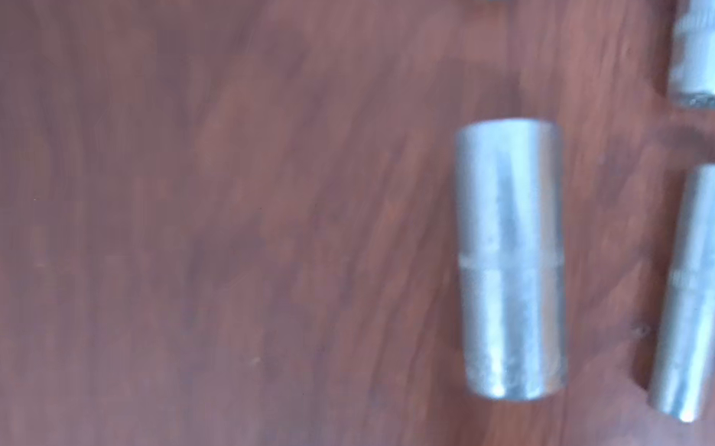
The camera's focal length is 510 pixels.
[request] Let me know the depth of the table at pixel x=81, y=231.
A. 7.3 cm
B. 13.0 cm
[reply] B
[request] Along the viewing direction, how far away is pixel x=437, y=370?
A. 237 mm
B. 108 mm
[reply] B
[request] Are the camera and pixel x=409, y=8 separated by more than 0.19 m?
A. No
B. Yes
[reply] A
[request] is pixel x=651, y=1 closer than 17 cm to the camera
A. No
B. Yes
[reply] B
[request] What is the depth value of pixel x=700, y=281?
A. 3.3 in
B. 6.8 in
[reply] A
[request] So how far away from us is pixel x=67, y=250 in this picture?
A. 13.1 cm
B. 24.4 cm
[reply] A
